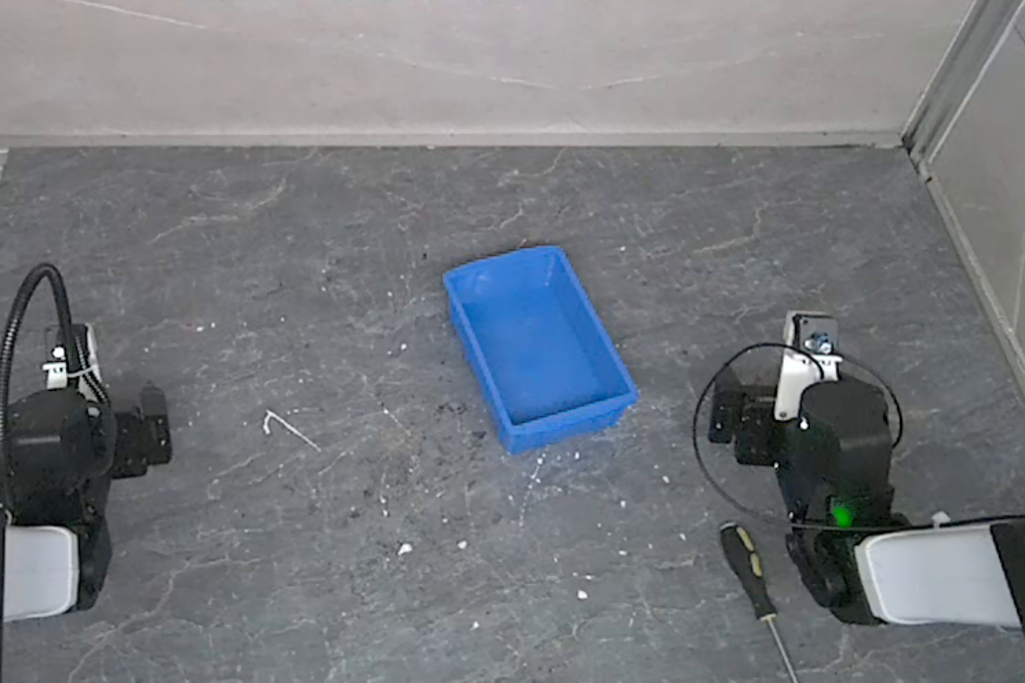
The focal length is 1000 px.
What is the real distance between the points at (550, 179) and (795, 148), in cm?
31.5
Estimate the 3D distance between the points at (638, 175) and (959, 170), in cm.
43.1
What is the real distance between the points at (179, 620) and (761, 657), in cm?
49.7
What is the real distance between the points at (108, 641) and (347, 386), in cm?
31.9
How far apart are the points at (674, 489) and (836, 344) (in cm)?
22.3
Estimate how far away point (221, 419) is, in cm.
99.3
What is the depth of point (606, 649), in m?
0.855
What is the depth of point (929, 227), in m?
1.161
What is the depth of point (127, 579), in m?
0.894
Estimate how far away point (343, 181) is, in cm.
120.2
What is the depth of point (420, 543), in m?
0.913
